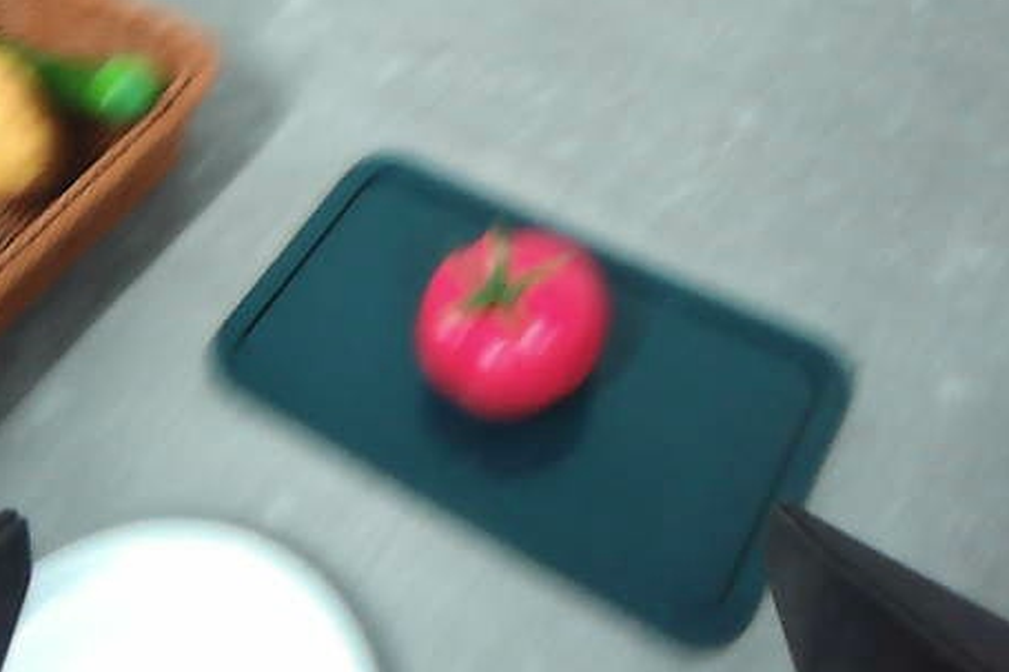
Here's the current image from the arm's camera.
Operator: Give me the depth of the tray seen at (637, 489). Report lengths in cm.
Robot: 43.2
Operator: Give me the depth of the tomato seen at (515, 311). Report lengths in cm.
Robot: 40.9
Operator: How broad is the tomato seen at (515, 311), in cm?
Robot: 8.0
